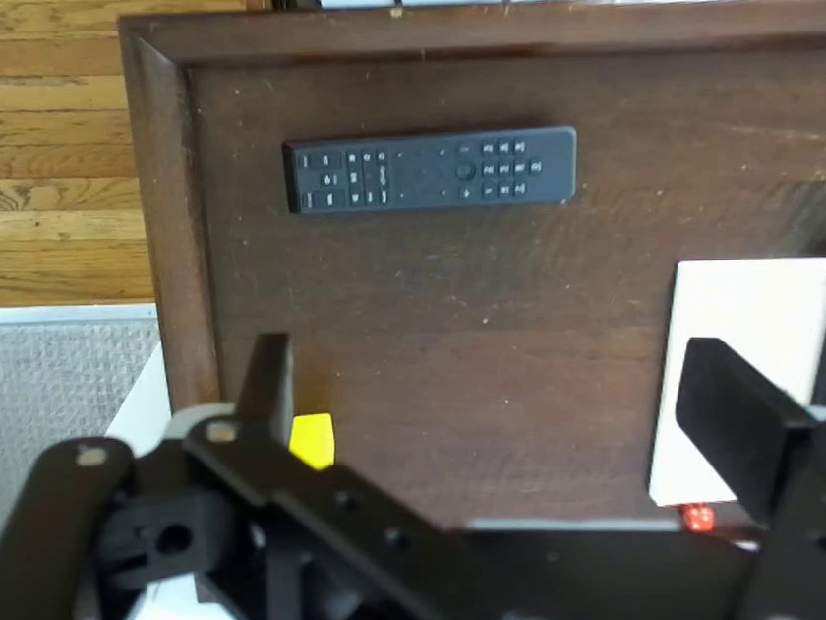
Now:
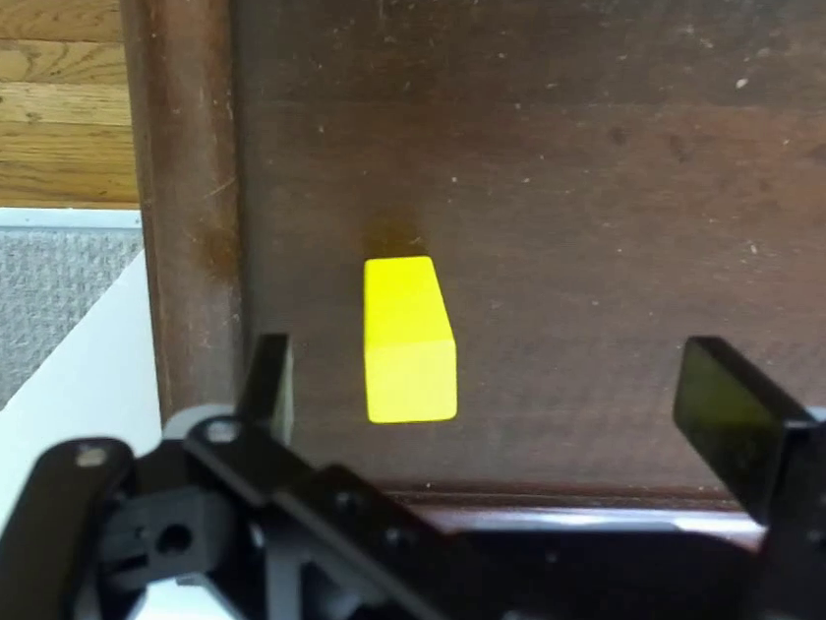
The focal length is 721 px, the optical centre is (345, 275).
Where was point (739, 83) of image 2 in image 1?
[484, 321]
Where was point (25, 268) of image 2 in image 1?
[61, 354]
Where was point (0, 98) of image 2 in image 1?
[37, 223]
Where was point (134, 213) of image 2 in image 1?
[148, 306]
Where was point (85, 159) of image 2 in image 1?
[106, 266]
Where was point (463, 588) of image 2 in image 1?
on the gripper
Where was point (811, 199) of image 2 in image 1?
[533, 375]
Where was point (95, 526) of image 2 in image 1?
on the gripper
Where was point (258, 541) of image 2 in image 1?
on the gripper
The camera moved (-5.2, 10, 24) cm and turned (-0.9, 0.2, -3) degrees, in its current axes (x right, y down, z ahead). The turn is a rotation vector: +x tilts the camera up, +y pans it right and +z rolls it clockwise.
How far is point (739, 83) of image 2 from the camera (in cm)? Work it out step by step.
In image 1: (484, 321)
Lens distortion: small
With the camera's turn undone = (484, 321) rotated by (0.9, -0.2, 3) degrees = (479, 317)
Disparity in x = 479 - 739 = -260 px
Pixels from centre = 479 - 345 = 134 px
Depth = (focal length · move right - pixels from centre · move ahead) / disparity = (721 · (-5.2) - 134 · 24) / (-260) = (-3749.2 - 3216) / (-260) = -6965.2 / (-260) = 26.8 cm
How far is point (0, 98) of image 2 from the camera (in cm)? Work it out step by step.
In image 1: (37, 223)
Lens distortion: small
With the camera's turn undone = (37, 223) rotated by (0.9, -0.2, 3) degrees = (37, 195)
Disparity in y = 195 - 98 = 97 px
Pixels from centre = 195 - 275 = -80 px
Depth = (focal length · move down - pixels from centre · move ahead) / disparity = (721 · 10 - (-80) · 24) / 97 = (7210 - (-1920)) / 97 = 9130 / 97 = 94.1 cm
